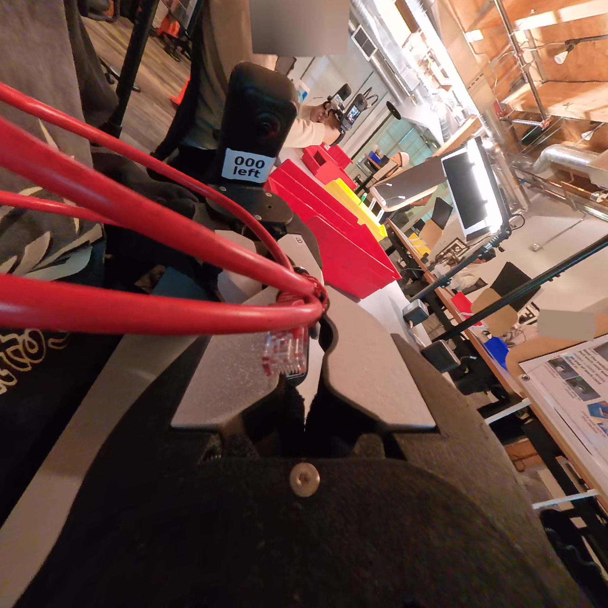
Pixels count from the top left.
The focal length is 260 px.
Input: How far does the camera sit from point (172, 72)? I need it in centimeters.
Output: It's 319.4 cm away.
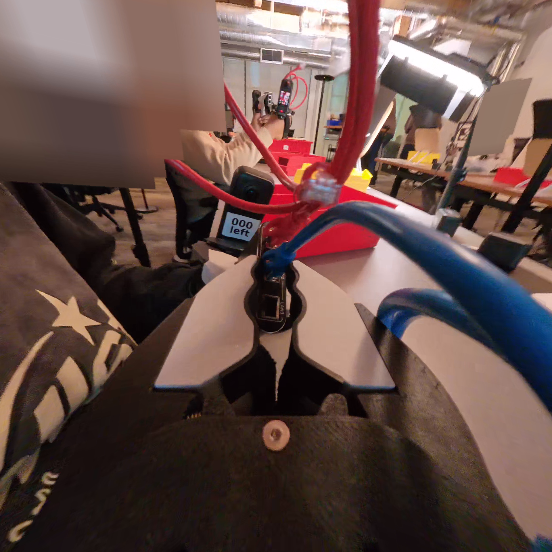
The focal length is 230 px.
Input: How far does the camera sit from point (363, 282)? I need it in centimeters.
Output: It's 41.7 cm away.
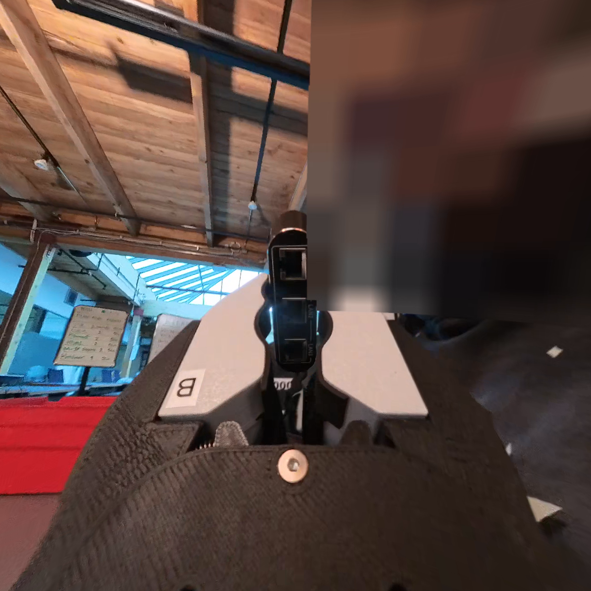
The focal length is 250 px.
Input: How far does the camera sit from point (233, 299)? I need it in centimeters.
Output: It's 10.6 cm away.
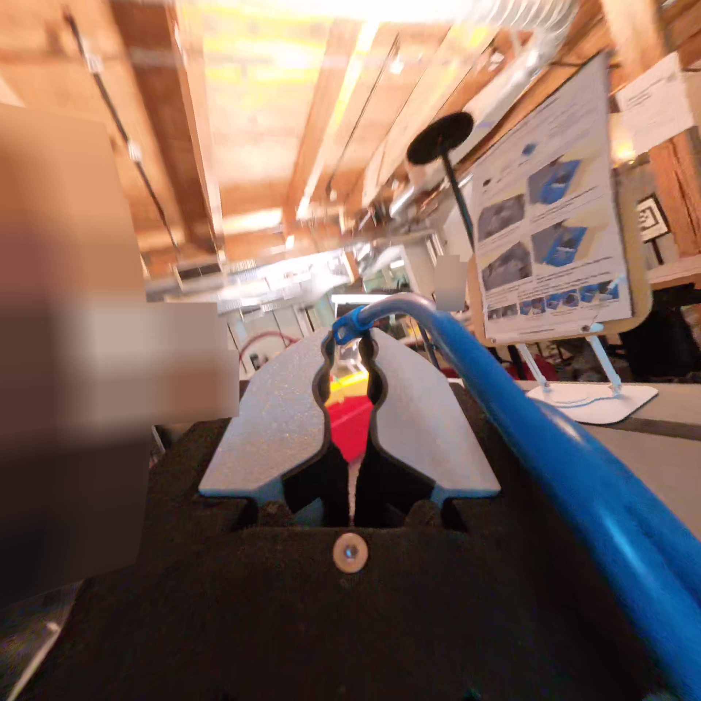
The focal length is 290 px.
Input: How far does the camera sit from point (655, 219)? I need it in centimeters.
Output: It's 211.0 cm away.
